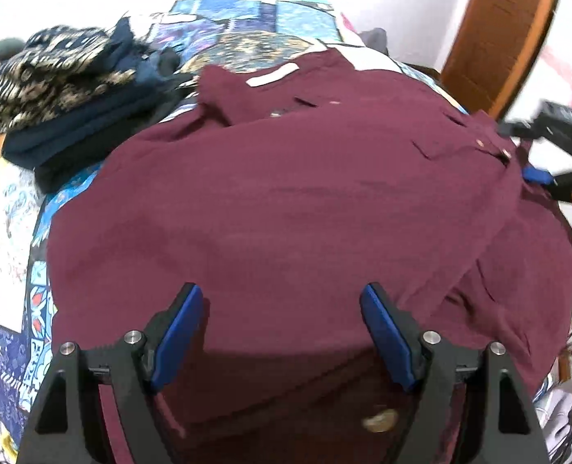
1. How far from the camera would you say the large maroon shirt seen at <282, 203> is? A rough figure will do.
Around 6 inches.
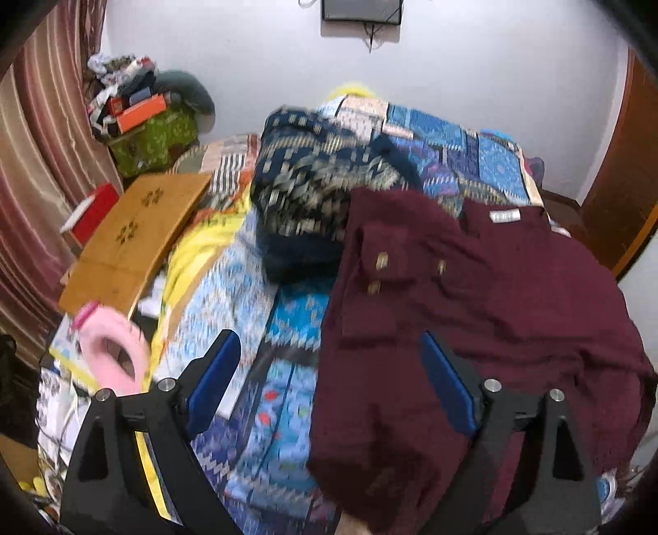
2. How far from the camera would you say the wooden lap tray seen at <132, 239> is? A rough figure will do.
Around 19 inches.
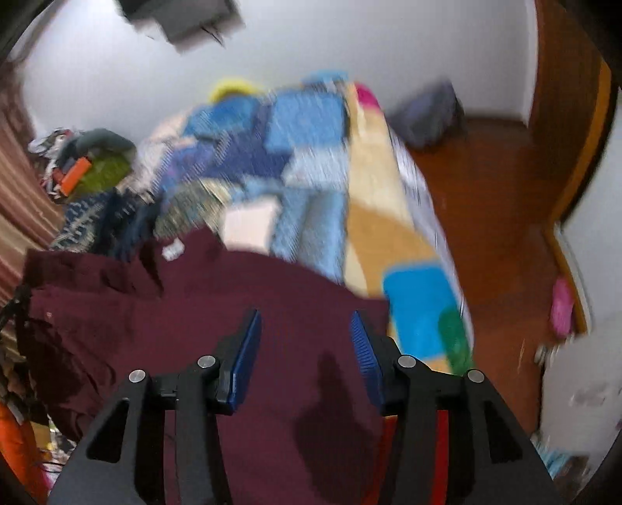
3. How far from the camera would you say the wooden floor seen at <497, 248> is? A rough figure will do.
Around 29 inches.
